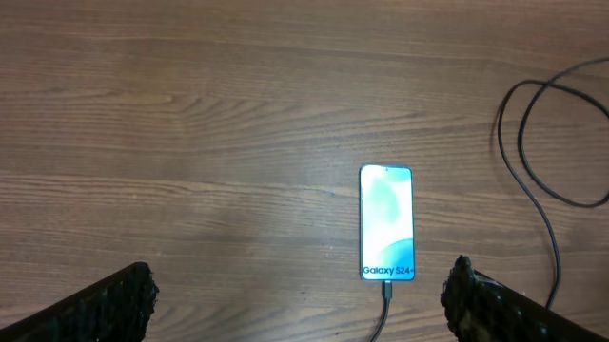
<question>Where's the phone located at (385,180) relative to the claw, left or right?</question>
<answer>Right.</answer>
<question>Tell me how much farther the gripper must advance to line up with the phone. Roughly is fine.</question>
<answer>0.32 m.</answer>
